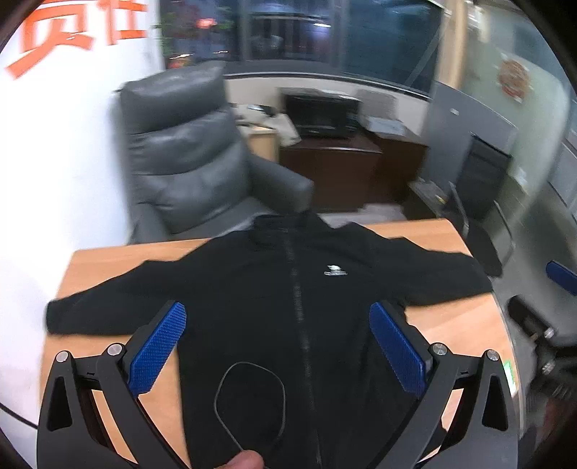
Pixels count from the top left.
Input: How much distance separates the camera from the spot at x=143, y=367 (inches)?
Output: It's 2.4 in away.
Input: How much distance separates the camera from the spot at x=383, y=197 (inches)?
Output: It's 70.3 in away.
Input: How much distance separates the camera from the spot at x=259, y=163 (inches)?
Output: It's 42.3 in away.
